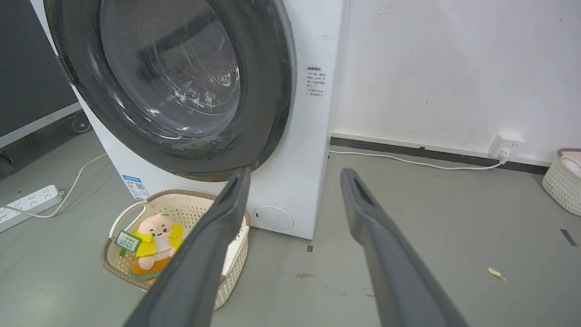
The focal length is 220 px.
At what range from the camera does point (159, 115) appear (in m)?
0.52

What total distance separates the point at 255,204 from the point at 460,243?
0.61m

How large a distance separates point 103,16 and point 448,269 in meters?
0.98

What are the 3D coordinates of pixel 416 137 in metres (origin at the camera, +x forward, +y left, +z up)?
(0.918, -0.533, 0.098)

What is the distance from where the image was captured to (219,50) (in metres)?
0.40

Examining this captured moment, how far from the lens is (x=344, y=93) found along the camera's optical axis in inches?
34.87

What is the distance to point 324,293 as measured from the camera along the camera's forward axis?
54.7cm

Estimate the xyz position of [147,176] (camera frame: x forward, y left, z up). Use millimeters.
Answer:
(638, 407, -45)

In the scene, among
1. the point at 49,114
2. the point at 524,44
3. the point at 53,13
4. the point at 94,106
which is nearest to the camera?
the point at 53,13

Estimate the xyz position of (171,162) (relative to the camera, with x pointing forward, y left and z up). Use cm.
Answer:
(51.0, 26.8, -0.3)

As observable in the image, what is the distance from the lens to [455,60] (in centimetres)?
72.6

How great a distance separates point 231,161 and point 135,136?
9.50 inches

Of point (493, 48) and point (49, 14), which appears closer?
point (49, 14)

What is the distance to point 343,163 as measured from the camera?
943 millimetres

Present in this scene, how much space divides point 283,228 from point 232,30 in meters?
0.49

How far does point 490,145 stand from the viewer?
859 millimetres

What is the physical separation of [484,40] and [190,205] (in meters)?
1.02

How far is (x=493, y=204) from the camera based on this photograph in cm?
75.8

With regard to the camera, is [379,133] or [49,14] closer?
[49,14]

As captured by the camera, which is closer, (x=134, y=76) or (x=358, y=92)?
(x=134, y=76)

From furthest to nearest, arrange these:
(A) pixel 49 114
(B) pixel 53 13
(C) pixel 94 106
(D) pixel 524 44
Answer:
(A) pixel 49 114, (D) pixel 524 44, (C) pixel 94 106, (B) pixel 53 13

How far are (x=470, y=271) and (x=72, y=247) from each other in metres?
1.14

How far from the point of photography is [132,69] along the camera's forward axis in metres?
0.47
